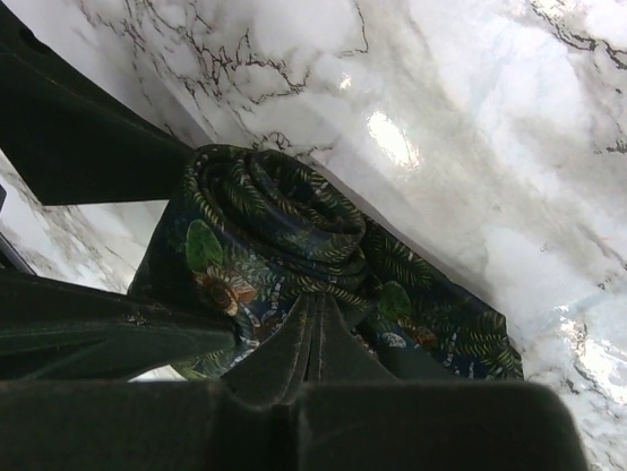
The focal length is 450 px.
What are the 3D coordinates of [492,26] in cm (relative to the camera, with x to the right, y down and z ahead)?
(5.3, -6.1, 12.8)

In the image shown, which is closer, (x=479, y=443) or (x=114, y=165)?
(x=479, y=443)

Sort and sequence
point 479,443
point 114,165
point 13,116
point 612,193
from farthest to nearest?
1. point 114,165
2. point 13,116
3. point 612,193
4. point 479,443

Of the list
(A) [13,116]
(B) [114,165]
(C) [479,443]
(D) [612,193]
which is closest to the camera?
(C) [479,443]

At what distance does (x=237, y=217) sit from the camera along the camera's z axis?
142mm

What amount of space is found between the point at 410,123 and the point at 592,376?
109 millimetres

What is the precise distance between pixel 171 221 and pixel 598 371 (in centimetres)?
15.4

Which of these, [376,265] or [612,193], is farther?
[376,265]

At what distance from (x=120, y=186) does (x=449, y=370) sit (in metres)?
0.14

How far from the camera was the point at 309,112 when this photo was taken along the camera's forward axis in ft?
0.54

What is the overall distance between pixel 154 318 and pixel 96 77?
0.14 m

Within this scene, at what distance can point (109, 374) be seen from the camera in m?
0.14

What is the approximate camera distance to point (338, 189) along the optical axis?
0.557 ft

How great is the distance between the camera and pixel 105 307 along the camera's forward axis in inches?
4.67

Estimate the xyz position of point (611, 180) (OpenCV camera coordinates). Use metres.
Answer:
(0.088, -0.016, 0.127)

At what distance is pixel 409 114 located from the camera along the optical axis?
0.486 ft

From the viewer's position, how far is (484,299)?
15.8cm

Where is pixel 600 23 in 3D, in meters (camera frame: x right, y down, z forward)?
(0.077, -0.057, 0.116)

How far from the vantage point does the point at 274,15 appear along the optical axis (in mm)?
158

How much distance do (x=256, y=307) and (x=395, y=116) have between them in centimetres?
7.9

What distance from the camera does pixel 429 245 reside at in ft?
0.53
